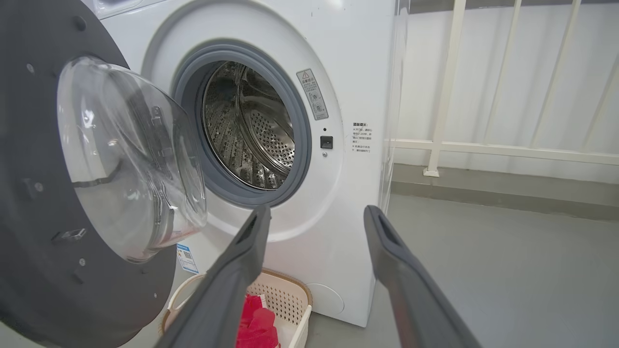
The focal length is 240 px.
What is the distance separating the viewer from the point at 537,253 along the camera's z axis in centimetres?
79.7

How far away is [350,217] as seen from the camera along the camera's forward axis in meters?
0.448

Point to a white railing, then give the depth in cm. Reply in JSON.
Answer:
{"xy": [445, 96], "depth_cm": 108.2}

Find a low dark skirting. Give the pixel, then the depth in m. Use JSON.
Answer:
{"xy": [508, 200], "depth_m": 1.040}

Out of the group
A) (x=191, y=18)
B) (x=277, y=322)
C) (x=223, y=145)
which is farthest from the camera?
(x=223, y=145)

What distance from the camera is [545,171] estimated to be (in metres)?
1.160

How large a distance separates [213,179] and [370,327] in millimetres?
543

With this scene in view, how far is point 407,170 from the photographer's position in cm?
129.8

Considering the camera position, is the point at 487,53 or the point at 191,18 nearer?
the point at 191,18

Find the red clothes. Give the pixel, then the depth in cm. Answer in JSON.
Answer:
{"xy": [256, 323], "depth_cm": 46.5}

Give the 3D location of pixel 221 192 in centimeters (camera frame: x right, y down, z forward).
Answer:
(-21.2, -0.2, 58.1)

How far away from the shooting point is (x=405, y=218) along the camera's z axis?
103.3 cm

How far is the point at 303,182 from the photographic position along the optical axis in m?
0.480

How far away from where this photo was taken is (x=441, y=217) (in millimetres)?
1026

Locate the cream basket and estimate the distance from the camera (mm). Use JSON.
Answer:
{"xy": [289, 295], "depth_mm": 583}

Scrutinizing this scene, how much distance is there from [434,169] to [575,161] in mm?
586

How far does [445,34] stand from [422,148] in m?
0.524

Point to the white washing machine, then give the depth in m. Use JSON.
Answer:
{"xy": [357, 73], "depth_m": 0.342}

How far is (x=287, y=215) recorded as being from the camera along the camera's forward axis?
529mm

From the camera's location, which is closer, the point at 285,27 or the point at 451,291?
the point at 285,27

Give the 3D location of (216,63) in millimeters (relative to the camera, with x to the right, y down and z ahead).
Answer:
(-187, -263, 479)

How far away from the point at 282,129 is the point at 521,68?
1111 mm

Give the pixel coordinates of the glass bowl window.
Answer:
(125, 159)
